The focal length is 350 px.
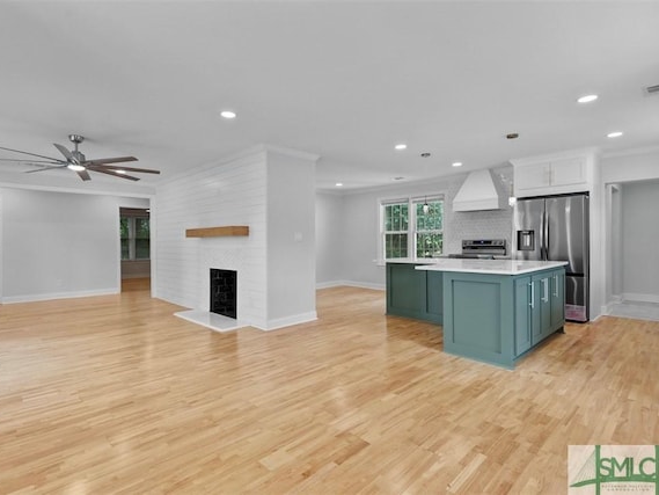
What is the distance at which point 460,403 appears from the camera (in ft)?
8.96

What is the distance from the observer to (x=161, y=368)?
3.45 meters

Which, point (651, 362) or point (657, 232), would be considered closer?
point (651, 362)

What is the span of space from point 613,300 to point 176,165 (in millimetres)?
8193

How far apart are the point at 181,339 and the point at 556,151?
618 centimetres

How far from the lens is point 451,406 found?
8.82ft

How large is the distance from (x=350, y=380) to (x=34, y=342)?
4131 millimetres

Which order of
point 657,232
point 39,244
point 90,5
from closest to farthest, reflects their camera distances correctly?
1. point 90,5
2. point 657,232
3. point 39,244

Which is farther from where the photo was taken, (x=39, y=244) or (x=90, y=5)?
(x=39, y=244)

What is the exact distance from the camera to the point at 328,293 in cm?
840

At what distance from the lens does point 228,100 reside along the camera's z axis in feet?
11.1

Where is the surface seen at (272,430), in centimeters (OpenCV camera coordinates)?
(-38, 123, 232)

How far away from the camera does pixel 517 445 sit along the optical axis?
219cm

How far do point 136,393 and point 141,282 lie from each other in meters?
9.21

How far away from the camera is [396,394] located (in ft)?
9.41

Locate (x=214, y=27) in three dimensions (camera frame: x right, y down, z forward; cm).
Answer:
(-74, -141, 221)

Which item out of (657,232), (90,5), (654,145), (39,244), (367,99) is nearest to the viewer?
(90,5)

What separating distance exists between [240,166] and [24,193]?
5.48 meters

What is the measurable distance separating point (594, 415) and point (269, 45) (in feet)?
11.5

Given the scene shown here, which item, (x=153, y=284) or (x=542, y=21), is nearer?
(x=542, y=21)

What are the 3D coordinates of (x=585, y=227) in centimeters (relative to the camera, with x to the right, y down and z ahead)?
(382, -29, 537)

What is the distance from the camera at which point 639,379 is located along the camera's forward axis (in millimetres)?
3231

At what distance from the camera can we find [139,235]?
12015 mm
